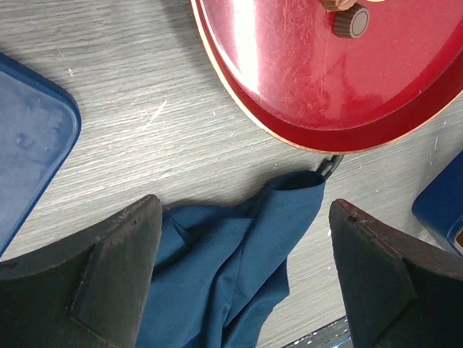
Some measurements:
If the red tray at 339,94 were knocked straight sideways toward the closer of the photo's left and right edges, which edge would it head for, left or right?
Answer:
Right.
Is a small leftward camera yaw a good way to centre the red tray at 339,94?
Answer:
No.
